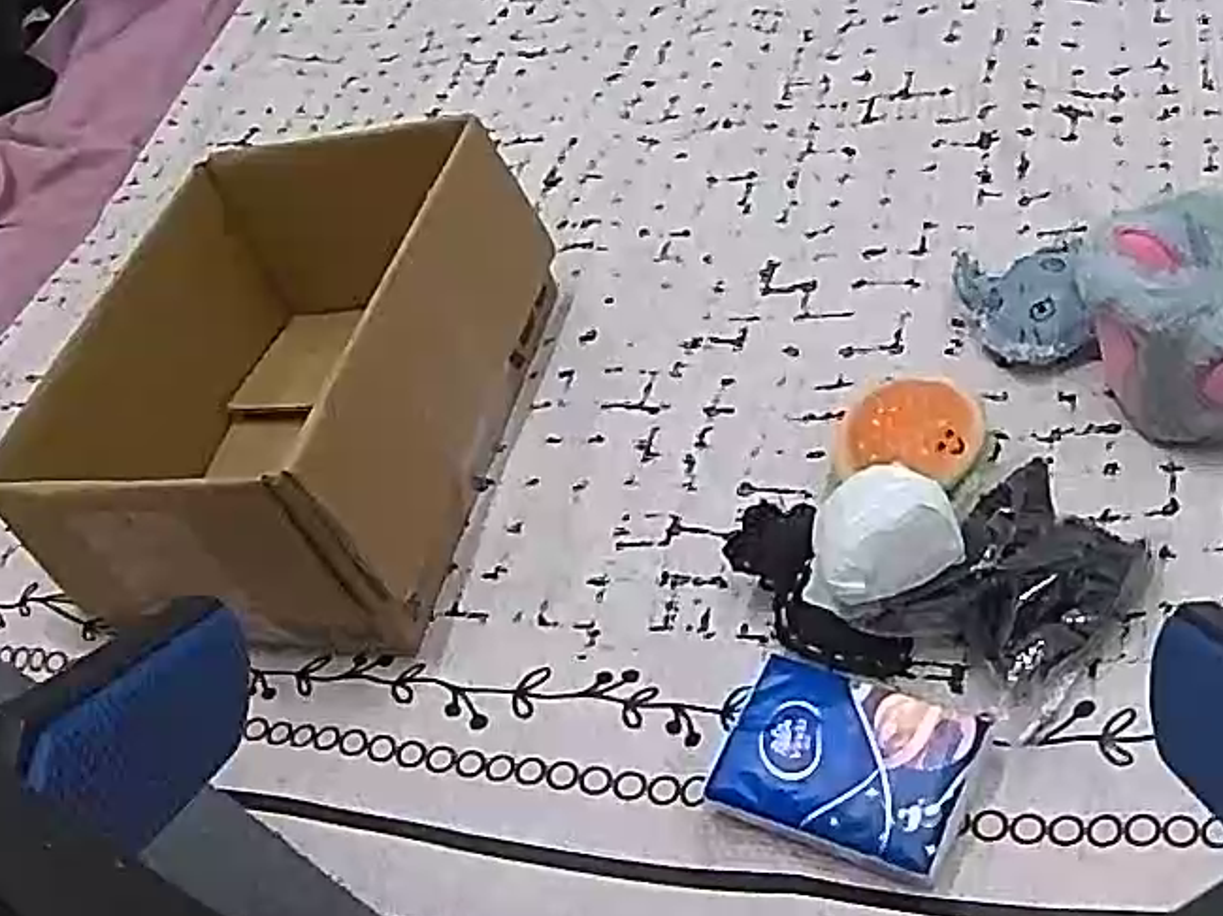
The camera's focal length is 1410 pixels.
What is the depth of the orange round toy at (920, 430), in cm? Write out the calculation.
Actual size ≈ 5.2 cm
Edge pixels: (838, 422), (988, 438)
Size in pixels = √((988 - 838)² + (438 - 422)²) = 151 px
Depth = focal length · actual size / size in pixels = 1410 · 5.2 / 151 = 48.6 cm
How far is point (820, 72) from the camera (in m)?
0.72
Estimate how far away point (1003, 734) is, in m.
0.41
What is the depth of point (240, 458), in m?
0.60
